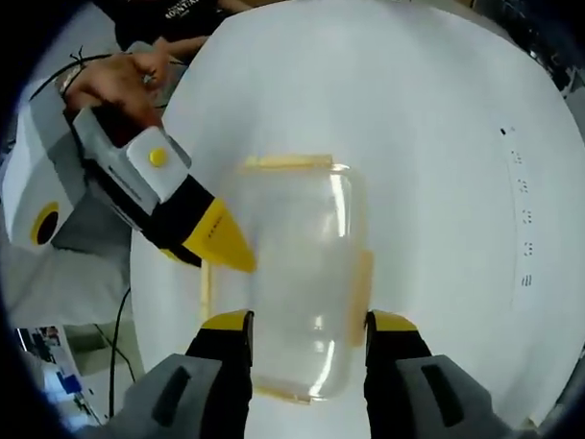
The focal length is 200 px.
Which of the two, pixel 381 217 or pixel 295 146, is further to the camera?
pixel 295 146

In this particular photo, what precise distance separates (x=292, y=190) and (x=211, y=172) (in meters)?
0.112

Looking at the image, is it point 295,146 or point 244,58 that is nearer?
point 295,146

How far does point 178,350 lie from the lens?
0.216 metres

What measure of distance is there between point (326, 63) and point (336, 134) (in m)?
0.136

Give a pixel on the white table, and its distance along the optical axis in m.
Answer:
(441, 115), 0.176 m

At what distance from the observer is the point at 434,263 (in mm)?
159

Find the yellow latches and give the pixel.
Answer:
[358,296]

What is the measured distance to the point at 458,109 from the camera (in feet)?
0.559

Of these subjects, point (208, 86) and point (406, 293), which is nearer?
point (406, 293)

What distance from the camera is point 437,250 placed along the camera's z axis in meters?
0.160

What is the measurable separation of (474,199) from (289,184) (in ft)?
0.679

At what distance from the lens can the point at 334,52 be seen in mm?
229

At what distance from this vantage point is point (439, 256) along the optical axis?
159 millimetres

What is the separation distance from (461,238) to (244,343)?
21.2cm

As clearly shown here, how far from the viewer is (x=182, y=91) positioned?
0.996ft

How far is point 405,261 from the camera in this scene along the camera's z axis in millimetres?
168

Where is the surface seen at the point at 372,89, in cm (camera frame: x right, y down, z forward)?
(9.8, -16.5, 20.4)

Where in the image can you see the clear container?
(297,269)

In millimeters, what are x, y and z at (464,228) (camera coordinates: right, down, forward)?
(177, 8, 154)
